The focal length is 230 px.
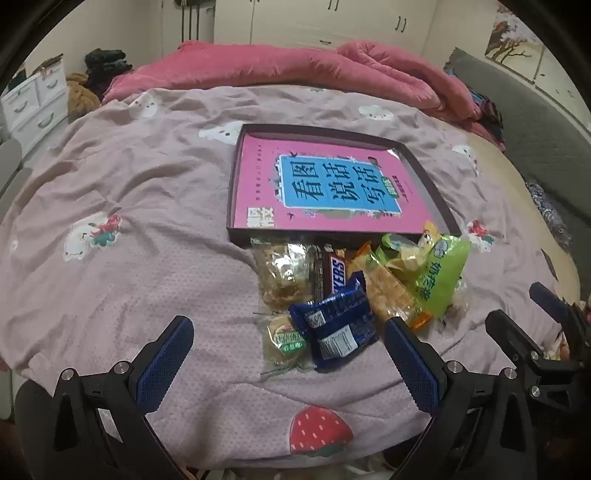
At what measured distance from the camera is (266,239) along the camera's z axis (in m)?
0.21

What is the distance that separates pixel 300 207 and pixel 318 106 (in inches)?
12.09

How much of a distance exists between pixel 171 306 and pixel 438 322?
0.886 ft

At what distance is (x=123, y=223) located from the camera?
0.691 feet

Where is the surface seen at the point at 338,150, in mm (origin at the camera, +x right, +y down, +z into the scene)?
(83, -176, 360)

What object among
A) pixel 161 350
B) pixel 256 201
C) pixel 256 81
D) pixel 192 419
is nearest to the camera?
pixel 161 350

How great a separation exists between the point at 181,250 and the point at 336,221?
176mm

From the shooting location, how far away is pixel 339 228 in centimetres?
26.2

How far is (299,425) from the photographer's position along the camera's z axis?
0.15 metres

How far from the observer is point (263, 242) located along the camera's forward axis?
20.9 centimetres

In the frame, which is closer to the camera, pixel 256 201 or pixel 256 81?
pixel 256 201

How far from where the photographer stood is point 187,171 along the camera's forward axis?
0.922 ft

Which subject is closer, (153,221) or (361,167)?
(153,221)

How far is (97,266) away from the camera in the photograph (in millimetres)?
181

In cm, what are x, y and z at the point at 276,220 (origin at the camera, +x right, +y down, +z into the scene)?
(-1.7, -3.6, 25.6)

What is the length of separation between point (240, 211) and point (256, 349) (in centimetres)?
15.3

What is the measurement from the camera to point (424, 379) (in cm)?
6.1
